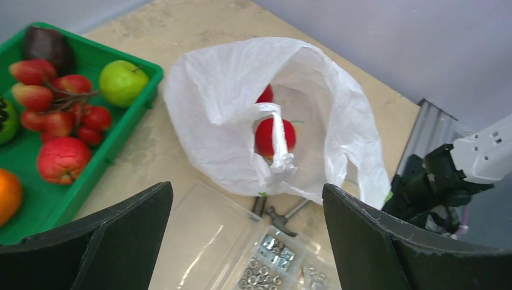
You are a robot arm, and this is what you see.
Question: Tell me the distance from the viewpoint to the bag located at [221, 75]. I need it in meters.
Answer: 0.307 meters

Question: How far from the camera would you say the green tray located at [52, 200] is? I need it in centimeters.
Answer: 37.5 centimeters

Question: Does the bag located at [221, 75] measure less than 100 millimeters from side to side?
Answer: no

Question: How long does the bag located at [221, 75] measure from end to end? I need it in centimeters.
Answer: 32.6 centimeters

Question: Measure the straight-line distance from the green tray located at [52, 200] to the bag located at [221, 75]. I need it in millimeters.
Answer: 313 millimeters

